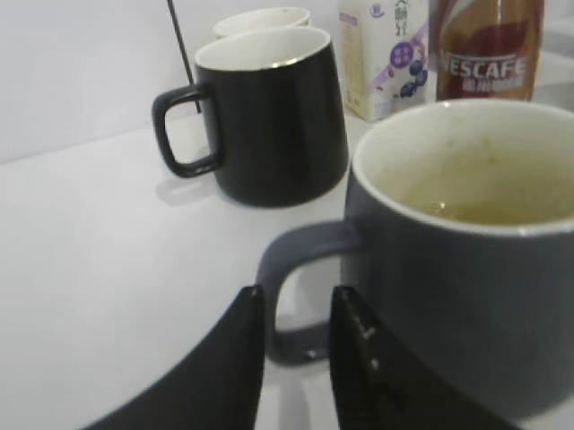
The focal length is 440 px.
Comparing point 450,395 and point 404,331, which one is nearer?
point 450,395

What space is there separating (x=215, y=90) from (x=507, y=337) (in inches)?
7.17

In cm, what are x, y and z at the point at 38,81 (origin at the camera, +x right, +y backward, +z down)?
(-19.9, -35.6, -9.4)

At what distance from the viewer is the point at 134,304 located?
8.42 inches

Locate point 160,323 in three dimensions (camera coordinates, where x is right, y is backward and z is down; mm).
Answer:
(-57, -200, 56)

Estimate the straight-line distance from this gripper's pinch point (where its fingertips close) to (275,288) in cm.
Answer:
1.3

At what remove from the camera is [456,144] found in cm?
16.7

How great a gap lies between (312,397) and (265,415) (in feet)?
0.059

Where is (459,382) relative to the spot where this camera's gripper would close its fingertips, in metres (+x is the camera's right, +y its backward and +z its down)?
(0.048, -0.009, 0.022)

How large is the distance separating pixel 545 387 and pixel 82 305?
0.645 ft

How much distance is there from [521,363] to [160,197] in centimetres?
23.3

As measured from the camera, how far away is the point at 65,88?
36.5 cm

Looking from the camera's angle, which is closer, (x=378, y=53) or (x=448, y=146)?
(x=448, y=146)

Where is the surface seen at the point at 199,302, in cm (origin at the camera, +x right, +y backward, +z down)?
(-4.1, -20.9, 4.9)

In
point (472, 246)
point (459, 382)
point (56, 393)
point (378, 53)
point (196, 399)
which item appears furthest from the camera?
point (378, 53)

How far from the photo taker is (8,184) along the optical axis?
1.115 ft

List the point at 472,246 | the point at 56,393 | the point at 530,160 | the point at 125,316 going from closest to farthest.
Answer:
the point at 472,246 < the point at 530,160 < the point at 56,393 < the point at 125,316

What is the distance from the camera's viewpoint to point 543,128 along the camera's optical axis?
0.151 m

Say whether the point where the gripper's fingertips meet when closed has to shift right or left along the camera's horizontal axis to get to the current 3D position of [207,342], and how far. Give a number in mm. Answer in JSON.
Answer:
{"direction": "left", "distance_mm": 18}

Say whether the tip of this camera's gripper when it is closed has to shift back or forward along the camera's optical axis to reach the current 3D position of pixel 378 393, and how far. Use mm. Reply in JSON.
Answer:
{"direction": "back", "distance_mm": 51}

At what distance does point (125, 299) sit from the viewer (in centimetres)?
21.7

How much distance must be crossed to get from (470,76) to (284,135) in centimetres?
11.8

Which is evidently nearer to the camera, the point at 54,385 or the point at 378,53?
the point at 54,385

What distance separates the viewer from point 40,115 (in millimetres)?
368

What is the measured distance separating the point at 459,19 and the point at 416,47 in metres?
0.074

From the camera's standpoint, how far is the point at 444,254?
10.9 cm

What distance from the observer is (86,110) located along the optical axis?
37.9 cm
